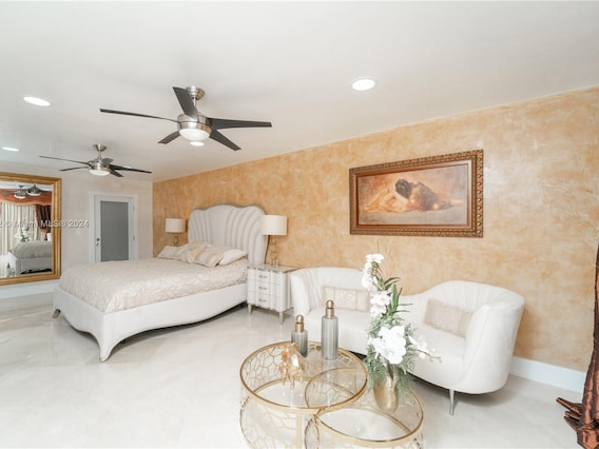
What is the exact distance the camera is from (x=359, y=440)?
122 centimetres

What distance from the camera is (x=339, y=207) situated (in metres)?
3.64

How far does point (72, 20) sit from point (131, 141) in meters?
2.36

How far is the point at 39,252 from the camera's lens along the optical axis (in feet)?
16.6

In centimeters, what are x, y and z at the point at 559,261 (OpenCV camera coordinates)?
(219, 32, 238)

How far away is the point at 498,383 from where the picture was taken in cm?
199

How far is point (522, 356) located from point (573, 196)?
4.77ft

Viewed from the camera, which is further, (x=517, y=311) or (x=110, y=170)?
(x=110, y=170)

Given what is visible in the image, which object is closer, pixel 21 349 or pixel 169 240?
pixel 21 349

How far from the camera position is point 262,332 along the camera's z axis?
3429 mm

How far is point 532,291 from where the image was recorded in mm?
2489

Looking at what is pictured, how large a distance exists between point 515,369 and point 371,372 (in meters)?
1.94

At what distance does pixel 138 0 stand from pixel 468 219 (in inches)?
118

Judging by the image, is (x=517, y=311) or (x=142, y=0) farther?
(x=517, y=311)

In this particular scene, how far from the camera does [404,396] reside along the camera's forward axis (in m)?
1.46

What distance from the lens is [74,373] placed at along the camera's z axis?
2.40 meters

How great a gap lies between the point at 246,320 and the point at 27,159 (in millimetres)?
4583

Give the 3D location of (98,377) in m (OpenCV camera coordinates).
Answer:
(-1.77, 1.35, 2.35)

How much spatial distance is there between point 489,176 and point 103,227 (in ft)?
23.1

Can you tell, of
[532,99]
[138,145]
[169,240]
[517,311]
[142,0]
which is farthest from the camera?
[169,240]

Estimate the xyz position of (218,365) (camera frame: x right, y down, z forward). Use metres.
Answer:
(-0.78, 1.36, 2.61)

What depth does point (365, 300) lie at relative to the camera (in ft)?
9.82

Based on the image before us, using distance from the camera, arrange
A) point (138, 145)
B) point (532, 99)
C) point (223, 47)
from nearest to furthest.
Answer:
point (223, 47), point (532, 99), point (138, 145)
